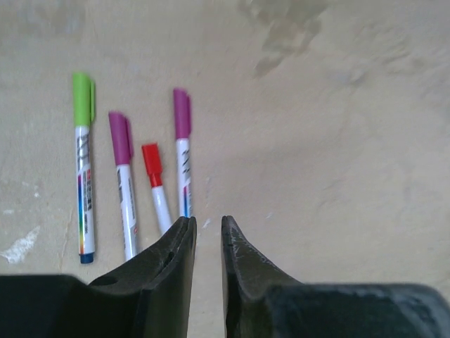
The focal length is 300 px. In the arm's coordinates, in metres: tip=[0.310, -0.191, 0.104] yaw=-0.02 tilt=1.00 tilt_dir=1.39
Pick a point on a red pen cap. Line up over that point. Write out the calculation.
Red pen cap: at (154, 168)
Where the gripper would land: (185, 218)
Error right in the picture ≈ -0.026 m
Error up in the picture ≈ 0.037 m
Picture right, in the arm's axes = (cos(yaw), sin(yaw)) = (cos(-0.02), sin(-0.02)) = (1.000, -0.020)
Picture up, in the arm's axes = (-sin(yaw), cos(yaw)) = (0.020, 1.000)
Move = error right × picture right + error up × picture up = -0.026 × (1.000, -0.020) + 0.037 × (0.020, 1.000) = (-0.025, 0.038) m
New position = tip + move = (0.310, -0.191) + (-0.025, 0.038) = (0.285, -0.153) m
Length of the move = √((-0.025)² + 0.038²) = 0.045 m
Lined up before moving (within 0.02 m)? 0.045 ≥ 0.02, so no
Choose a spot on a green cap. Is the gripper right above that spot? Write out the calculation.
Green cap: at (84, 86)
Where the gripper would land: (185, 218)
Error right in the picture ≈ -0.079 m
Error up in the picture ≈ 0.098 m
Picture right, in the arm's axes = (cos(yaw), sin(yaw)) = (cos(-0.02), sin(-0.02)) = (1.000, -0.020)
Picture up, in the arm's axes = (-sin(yaw), cos(yaw)) = (0.020, 1.000)
Move = error right × picture right + error up × picture up = -0.079 × (1.000, -0.020) + 0.098 × (0.020, 1.000) = (-0.077, 0.100) m
New position = tip + move = (0.310, -0.191) + (-0.077, 0.100) = (0.233, -0.091) m
Length of the move = √((-0.077)² + 0.100²) = 0.126 m
Lined up (within 0.02 m)? 0.126 ≥ 0.02, so no
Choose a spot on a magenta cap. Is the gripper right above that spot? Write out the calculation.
Magenta cap: at (119, 121)
Where the gripper would land: (185, 218)
Error right in the picture ≈ -0.052 m
Error up in the picture ≈ 0.073 m
Picture right, in the arm's axes = (cos(yaw), sin(yaw)) = (cos(-0.02), sin(-0.02)) = (1.000, -0.020)
Picture up, in the arm's axes = (-sin(yaw), cos(yaw)) = (0.020, 1.000)
Move = error right × picture right + error up × picture up = -0.052 × (1.000, -0.020) + 0.073 × (0.020, 1.000) = (-0.051, 0.074) m
New position = tip + move = (0.310, -0.191) + (-0.051, 0.074) = (0.259, -0.117) m
Length of the move = √((-0.051)² + 0.074²) = 0.090 m
Lined up (within 0.02 m)? 0.090 ≥ 0.02, so no
